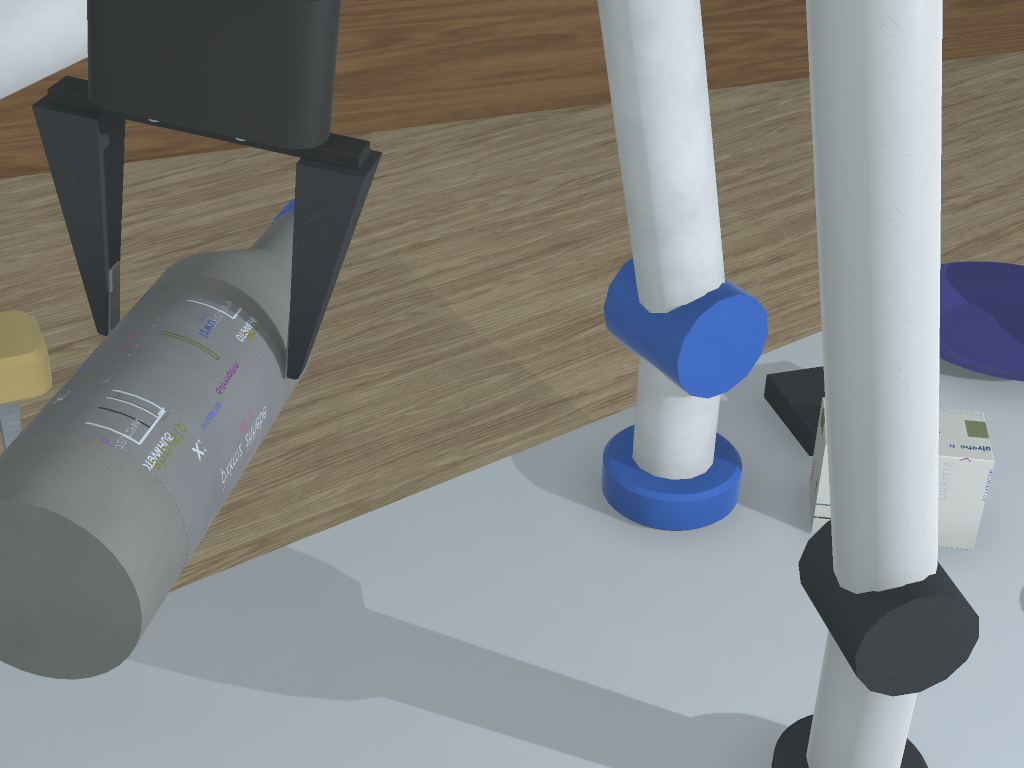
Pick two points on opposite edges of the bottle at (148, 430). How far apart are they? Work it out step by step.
True span ≈ 7.3 cm
Edge pixels: (67, 380), (235, 484)
Span in pixels = √((235 - 67)² + (484 - 380)²) = 198 px
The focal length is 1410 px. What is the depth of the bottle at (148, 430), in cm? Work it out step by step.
Distance = focal length · true span / span in pixels = 1410 · 7.3 / 198 = 52.0 cm
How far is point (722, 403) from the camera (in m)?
1.226
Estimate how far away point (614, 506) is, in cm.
109.0
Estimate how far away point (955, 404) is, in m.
1.228
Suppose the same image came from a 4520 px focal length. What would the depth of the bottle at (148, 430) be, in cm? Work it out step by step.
Distance = focal length · true span / span in pixels = 4520 · 7.3 / 198 = 166.6 cm
